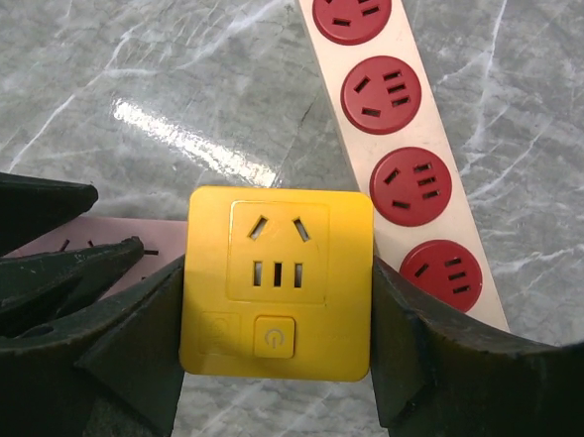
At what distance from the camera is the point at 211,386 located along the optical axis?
0.21m

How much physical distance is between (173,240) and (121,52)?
0.11 metres

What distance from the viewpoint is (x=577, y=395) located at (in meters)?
0.04

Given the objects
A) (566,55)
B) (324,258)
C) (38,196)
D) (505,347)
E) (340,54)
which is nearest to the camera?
(505,347)

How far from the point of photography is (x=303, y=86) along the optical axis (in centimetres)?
21.3

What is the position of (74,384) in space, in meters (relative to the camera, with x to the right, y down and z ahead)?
(-0.037, 0.029, 0.067)

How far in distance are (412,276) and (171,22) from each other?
187 mm

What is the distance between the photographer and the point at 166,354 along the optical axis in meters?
0.11

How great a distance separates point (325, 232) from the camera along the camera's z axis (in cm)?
12.2

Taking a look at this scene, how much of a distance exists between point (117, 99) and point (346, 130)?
0.423 feet

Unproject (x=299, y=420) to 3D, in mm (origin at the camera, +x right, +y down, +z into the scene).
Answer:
(4, 109, 209)

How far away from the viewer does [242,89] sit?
21.4cm

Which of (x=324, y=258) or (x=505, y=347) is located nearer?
(x=505, y=347)

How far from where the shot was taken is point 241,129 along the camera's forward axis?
213 mm

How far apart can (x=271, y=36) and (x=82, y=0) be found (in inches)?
4.28

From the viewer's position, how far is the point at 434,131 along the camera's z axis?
179 mm

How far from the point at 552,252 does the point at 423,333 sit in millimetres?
175

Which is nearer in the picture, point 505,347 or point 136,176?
point 505,347

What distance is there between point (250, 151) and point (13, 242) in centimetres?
11.7

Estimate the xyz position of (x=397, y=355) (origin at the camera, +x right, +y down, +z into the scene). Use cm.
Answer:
(2.5, 3.3, 9.4)

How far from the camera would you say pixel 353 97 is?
0.593ft

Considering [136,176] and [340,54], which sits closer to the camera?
[340,54]

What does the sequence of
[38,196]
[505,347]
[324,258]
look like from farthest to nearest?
[38,196]
[324,258]
[505,347]
